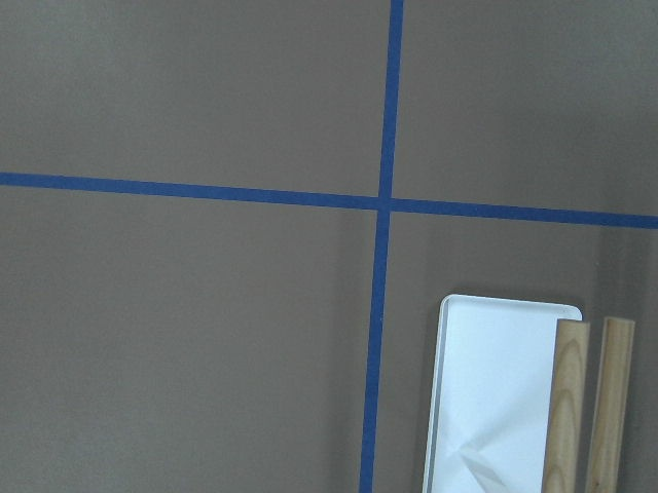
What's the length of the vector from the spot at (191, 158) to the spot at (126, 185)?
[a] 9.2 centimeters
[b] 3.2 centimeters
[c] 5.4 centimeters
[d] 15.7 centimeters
c
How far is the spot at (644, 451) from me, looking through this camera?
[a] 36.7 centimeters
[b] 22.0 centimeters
a
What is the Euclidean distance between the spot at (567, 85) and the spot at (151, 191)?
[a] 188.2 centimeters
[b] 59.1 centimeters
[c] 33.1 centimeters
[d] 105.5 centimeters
c
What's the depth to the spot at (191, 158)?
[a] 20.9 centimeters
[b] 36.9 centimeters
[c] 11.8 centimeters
b
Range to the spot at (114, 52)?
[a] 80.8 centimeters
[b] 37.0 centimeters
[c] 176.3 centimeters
b
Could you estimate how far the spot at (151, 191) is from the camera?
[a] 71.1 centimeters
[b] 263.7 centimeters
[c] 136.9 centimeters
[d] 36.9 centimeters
d
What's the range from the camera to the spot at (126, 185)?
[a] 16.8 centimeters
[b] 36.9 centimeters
b
